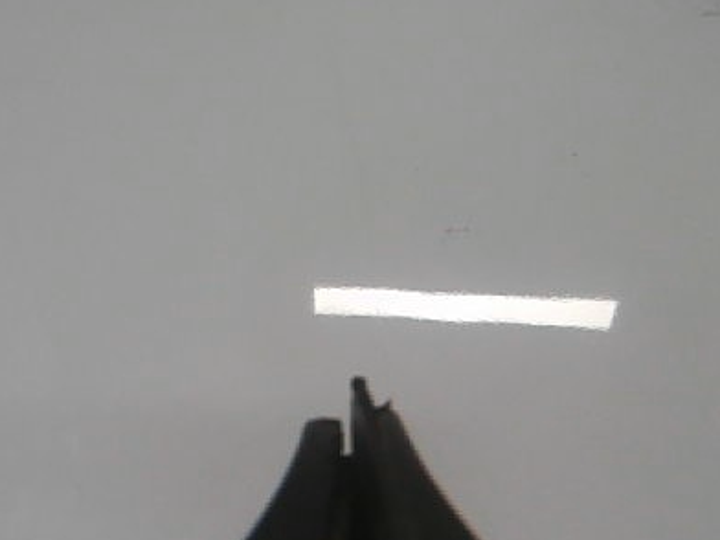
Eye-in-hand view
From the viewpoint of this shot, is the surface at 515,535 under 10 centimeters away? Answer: no
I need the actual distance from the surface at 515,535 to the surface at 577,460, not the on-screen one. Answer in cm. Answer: roughly 3.4 centimeters
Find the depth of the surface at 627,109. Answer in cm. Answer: roughly 34.1 centimeters
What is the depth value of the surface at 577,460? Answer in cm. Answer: roughly 32.6 centimeters
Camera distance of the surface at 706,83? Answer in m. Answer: roughly 0.342 meters
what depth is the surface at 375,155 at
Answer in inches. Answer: roughly 13.4 inches
